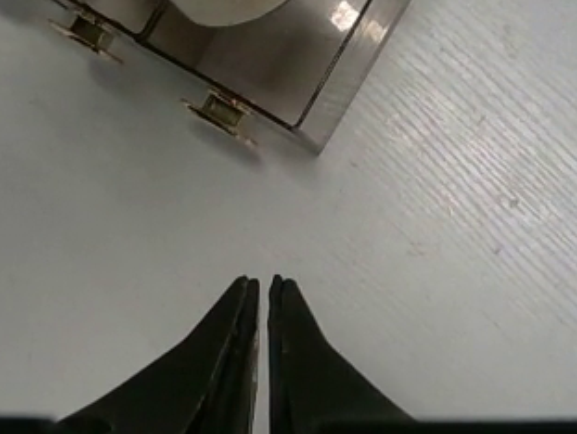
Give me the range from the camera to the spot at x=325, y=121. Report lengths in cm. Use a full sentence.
The z-distance from the camera to the spot at x=325, y=121 is 35.1 centimeters.
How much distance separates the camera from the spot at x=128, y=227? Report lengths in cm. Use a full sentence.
From the look of it, the spot at x=128, y=227 is 36.9 centimeters from the camera.
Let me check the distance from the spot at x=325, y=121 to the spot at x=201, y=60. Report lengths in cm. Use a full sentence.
The spot at x=201, y=60 lies at a distance from the spot at x=325, y=121 of about 7.2 centimeters.
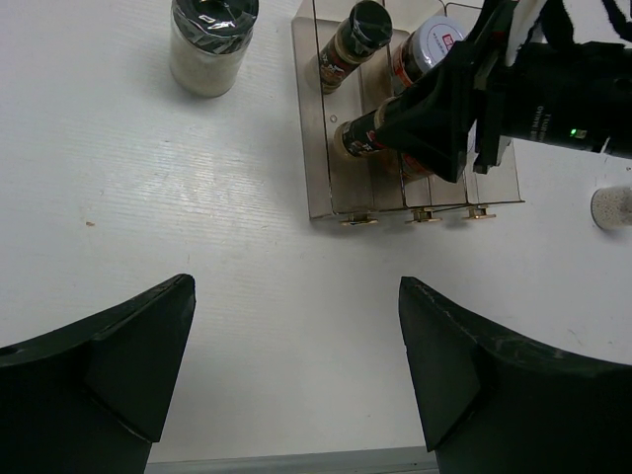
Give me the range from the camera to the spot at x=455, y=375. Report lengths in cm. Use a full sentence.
The z-distance from the camera to the spot at x=455, y=375 is 9.1 centimeters.
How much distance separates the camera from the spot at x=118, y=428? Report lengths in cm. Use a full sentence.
From the look of it, the spot at x=118, y=428 is 9.2 centimeters from the camera.
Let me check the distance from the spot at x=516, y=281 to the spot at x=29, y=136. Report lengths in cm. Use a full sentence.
The spot at x=29, y=136 lies at a distance from the spot at x=516, y=281 of about 56.5 centimeters.
